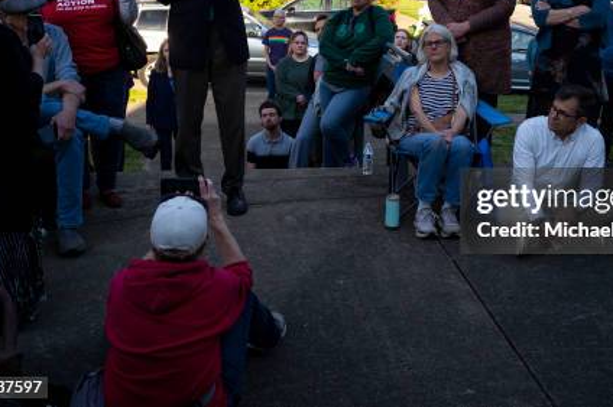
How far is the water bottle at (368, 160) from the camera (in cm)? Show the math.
Endpoints: (368, 142), (366, 175)
Real size ≈ 26.0 cm
Apparent size = √((368 - 366)² + (175 - 142)²) = 33 px
Focal length ≈ 770 px
Depth = focal length × real size / apparent size = 770 × 26.0 / 33 = 606.7 cm
